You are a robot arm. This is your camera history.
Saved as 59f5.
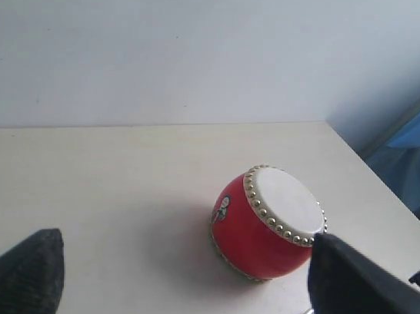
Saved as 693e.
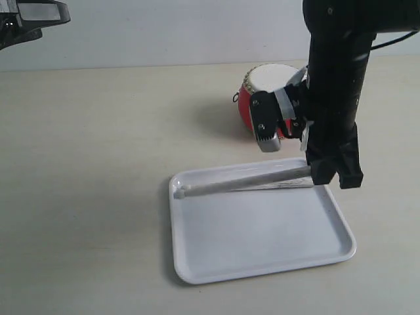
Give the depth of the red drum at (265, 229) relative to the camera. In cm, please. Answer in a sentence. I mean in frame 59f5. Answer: The red drum at (265, 229) lies at roughly 43.4 cm from the camera.
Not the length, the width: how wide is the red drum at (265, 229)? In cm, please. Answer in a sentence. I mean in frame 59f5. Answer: The red drum at (265, 229) is approximately 13.3 cm in width.
